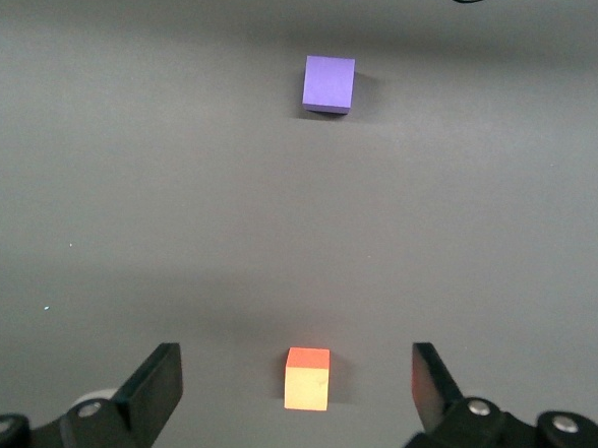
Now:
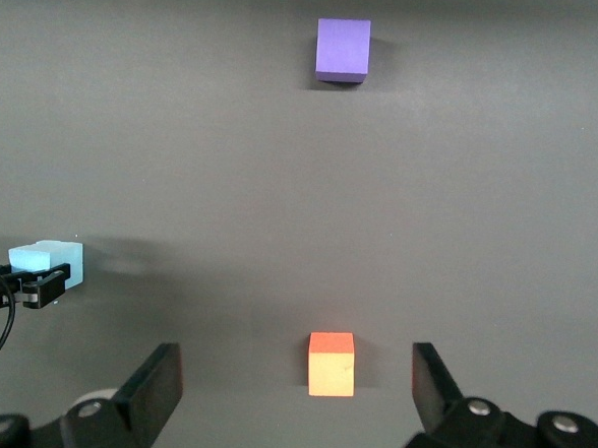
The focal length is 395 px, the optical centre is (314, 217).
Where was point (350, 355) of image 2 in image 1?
[325, 370]
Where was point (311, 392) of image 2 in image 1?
[286, 405]
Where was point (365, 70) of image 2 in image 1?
[348, 104]
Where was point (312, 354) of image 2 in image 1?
[289, 368]
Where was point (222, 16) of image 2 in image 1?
[219, 47]
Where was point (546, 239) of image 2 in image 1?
[516, 267]
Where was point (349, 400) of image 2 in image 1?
[322, 415]
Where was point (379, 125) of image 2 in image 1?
[362, 154]
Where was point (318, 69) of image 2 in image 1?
[305, 101]
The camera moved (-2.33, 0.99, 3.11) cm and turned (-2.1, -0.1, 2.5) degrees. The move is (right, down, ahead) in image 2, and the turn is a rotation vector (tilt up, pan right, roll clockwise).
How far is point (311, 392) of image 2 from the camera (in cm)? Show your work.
Same point in image 1: (286, 405)
Lens distortion: small
Corrected for the turn = (286, 405) rotated by (2.1, 0.1, -2.5) degrees = (295, 389)
Parallax in x = 295 - 311 = -16 px
Pixels from centre = 295 - 314 = -19 px
Depth = (focal length * move right - pixels from centre * move ahead) / parallax = (395 * (-2.33) - (-19) * 3.11) / (-16) = (-920.35 - (-59.09)) / (-16) = -861.26 / (-16) = 53.8 cm
